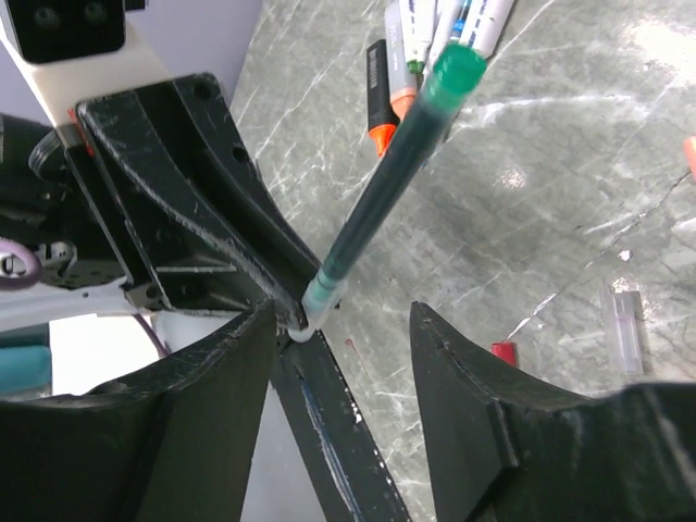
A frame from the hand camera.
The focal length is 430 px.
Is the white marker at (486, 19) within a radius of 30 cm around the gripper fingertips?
yes

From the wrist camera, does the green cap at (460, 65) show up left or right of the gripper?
right

